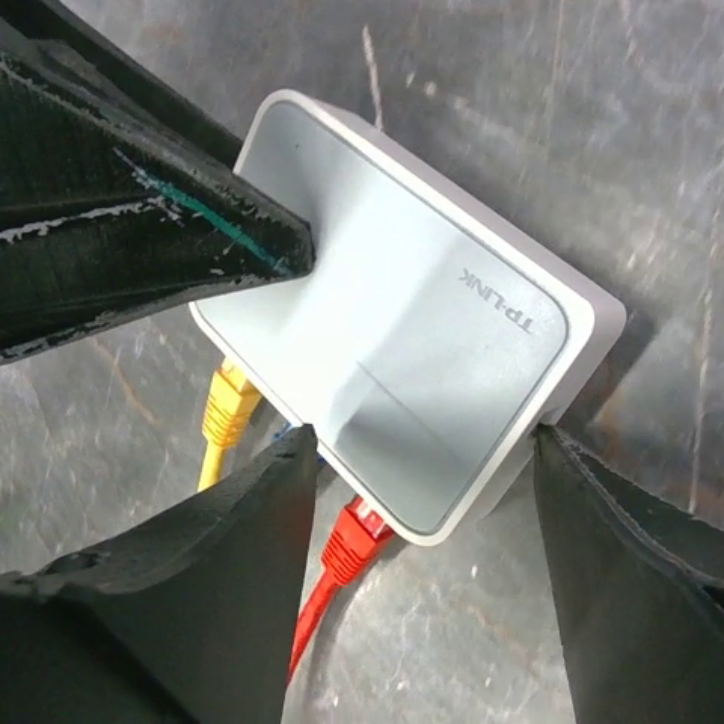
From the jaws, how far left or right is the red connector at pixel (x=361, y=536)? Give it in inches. left: 0.7
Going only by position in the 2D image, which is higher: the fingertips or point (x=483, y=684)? the fingertips
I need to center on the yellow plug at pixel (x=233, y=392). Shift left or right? left
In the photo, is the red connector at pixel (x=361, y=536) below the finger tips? yes
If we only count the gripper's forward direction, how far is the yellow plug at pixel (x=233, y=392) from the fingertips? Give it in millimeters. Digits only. 32
